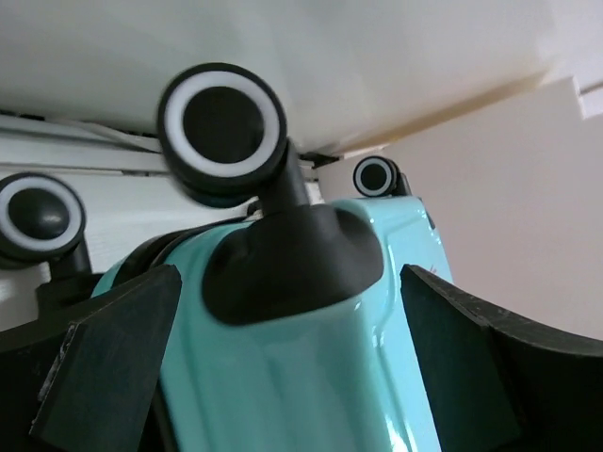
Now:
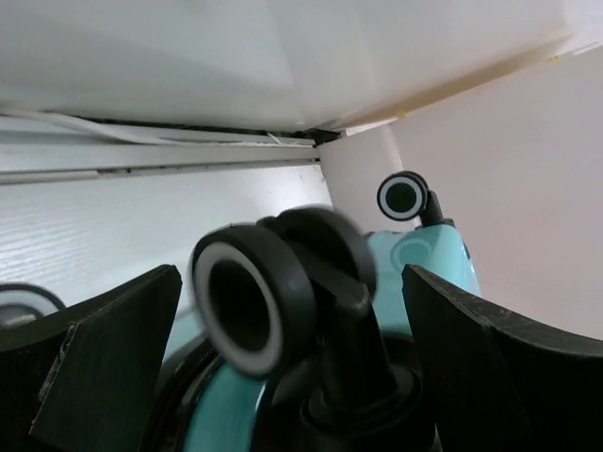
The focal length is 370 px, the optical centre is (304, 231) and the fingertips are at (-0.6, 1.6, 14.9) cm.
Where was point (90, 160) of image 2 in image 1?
[116, 162]
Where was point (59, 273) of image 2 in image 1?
[92, 244]
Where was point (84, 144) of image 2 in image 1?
[112, 149]
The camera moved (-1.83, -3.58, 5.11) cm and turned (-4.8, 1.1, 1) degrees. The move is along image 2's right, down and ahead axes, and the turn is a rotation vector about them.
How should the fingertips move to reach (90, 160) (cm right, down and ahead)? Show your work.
Match in image 1: (116, 162)
Lens distortion: small
Without the rotation = (116, 162) rotated by (4.8, -1.1, -1) degrees = (102, 132)
Parallax in y = 132 − 160 = -28 px
Pixels from centre = 132 − 231 = -99 px
Depth = (focal length × move down − pixels from centre × move ahead) / parallax = (370 × (-3.58) − (-99) × 5.11) / (-28) = (-1324.6 − (-505.89)) / (-28) = -818.71 / (-28) = 29.2 cm
Right of the camera ≈ -17.1 cm
Down from the camera ≈ -5.6 cm
From the fingertips = (right, down, depth) − fingertips = (-17.1, -5.6, 29.2) − (-0.6, 1.6, 14.9) = (-16.5, -7.2, 14.3) cm
Would the fingertips close on that exact spot? no
